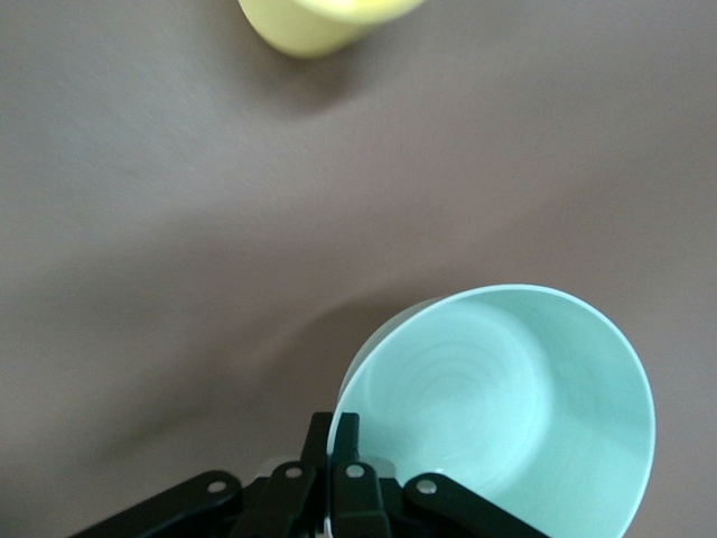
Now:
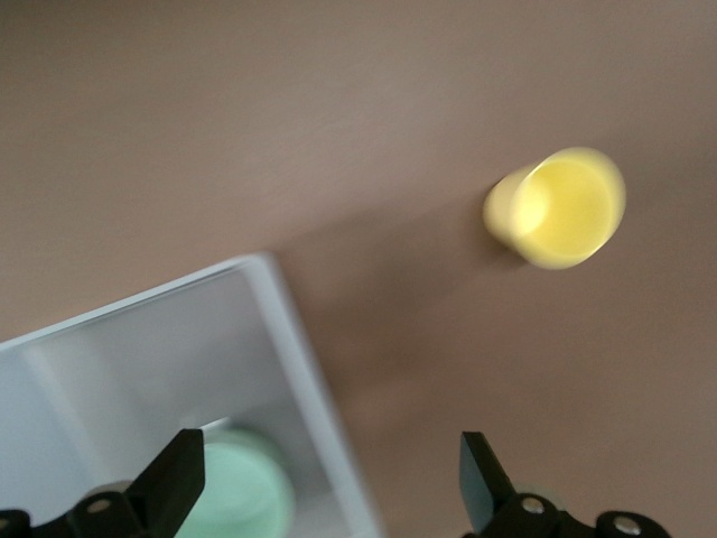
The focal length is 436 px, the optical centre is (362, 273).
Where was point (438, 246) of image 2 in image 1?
[128, 74]
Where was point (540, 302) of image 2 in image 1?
[356, 201]
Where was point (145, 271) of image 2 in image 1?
out of view
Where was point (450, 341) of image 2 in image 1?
[182, 281]
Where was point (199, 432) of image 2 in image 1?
on the gripper
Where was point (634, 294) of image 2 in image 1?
[515, 190]
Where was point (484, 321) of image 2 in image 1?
[249, 239]
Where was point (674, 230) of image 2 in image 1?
[571, 80]
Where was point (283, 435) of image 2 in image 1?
out of view
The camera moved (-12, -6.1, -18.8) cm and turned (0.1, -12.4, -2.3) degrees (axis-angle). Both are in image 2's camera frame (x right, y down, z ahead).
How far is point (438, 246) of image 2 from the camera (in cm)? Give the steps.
In image 1: (128, 74)
Lens distortion: small
With the camera's turn undone = (128, 74) rotated by (-0.1, 12.4, 2.3) degrees = (246, 85)
Disparity in x = 246 − 438 = -192 px
Pixels from centre = 246 − 362 = -116 px
Depth = (focal length × move right − pixels from centre × move ahead) / disparity = (436 × (-12) − (-116) × (-18.8)) / (-192) = (-5232 − 2180.8) / (-192) = -7412.8 / (-192) = 38.6 cm
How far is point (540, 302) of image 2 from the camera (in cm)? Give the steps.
In image 1: (356, 201)
Lens distortion: small
With the camera's turn undone = (356, 201) rotated by (-0.1, 12.4, 2.3) degrees = (455, 202)
Disparity in y = 202 − 302 = -100 px
Pixels from centre = 202 − 273 = -71 px
Depth = (focal length × move down − pixels from centre × move ahead) / disparity = (436 × (-6.1) − (-71) × (-18.8)) / (-100) = (-2659.6 − 1334.8) / (-100) = -3994.4 / (-100) = 39.9 cm
